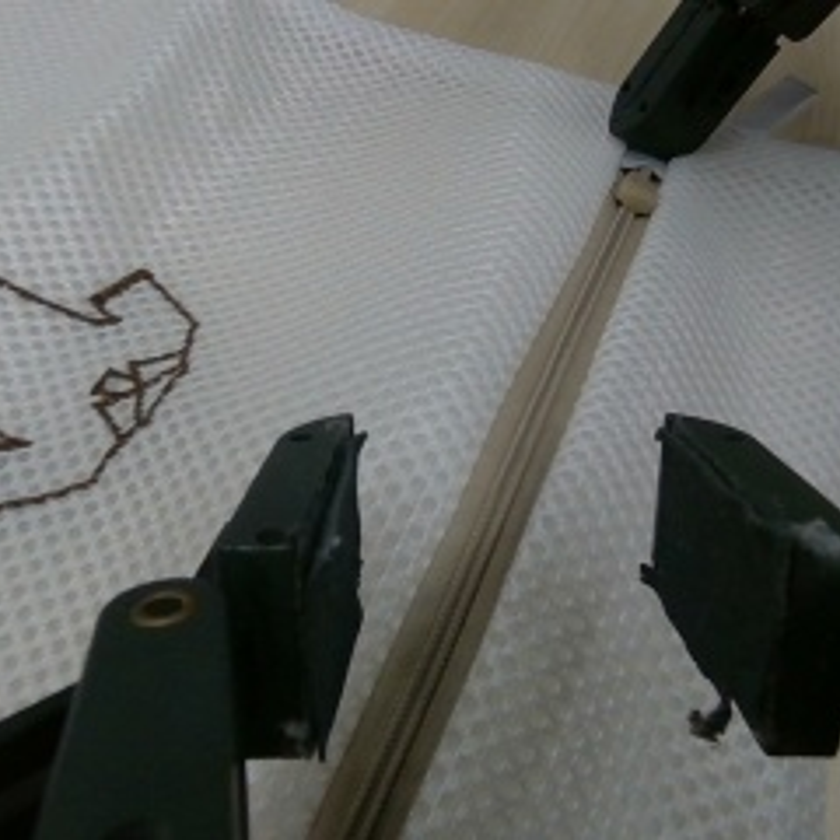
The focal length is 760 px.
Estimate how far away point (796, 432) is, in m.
0.163
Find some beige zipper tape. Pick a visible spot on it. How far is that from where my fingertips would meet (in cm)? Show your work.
Where the fingertips would meet: pixel (516, 463), depth ≈ 11.2 cm
Beige zipper tape: pixel (435, 645), depth ≈ 13.3 cm
Forward = object depth − fingertip depth = 13.3 − 11.2 = 2.1 cm
Right of the fingertips ≈ -1.2 cm
Down from the fingertips ≈ 3.3 cm
Total distance = √(forward² + right² + down²) = √(2.1² + (-1.2)² + 3.3²) = 4.1 cm
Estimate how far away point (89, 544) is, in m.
0.130
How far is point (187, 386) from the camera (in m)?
0.151
